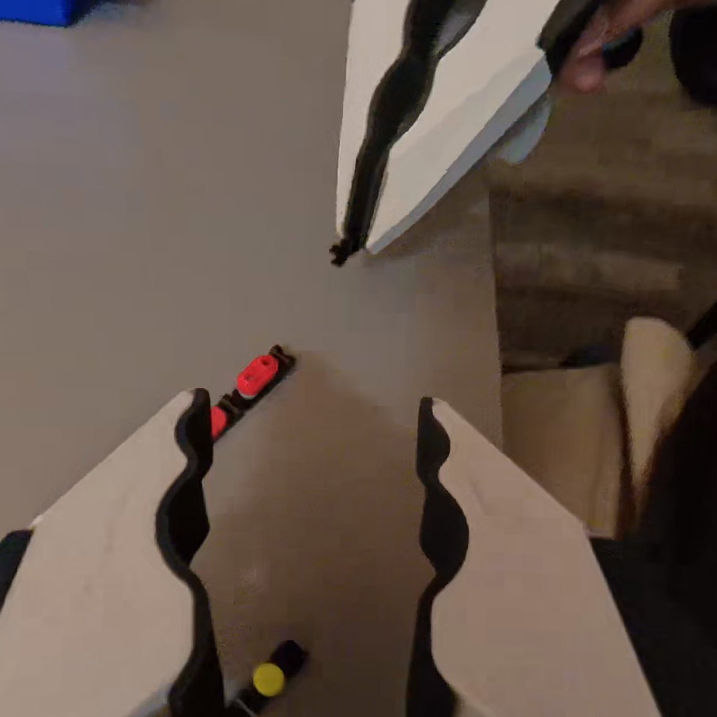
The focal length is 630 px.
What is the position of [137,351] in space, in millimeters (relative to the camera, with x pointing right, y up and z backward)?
(-75, 0, -212)

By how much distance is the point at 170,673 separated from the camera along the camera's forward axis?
65 millimetres

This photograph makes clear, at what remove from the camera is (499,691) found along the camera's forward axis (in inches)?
2.58

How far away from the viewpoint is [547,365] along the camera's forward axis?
1128 millimetres

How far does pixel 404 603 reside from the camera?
0.18 meters

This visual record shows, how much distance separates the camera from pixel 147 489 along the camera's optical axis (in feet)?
0.32

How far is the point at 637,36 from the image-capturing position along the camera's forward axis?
0.27 m

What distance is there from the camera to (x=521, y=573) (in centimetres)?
8.3

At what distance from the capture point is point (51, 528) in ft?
0.29

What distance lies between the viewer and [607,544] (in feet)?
0.29
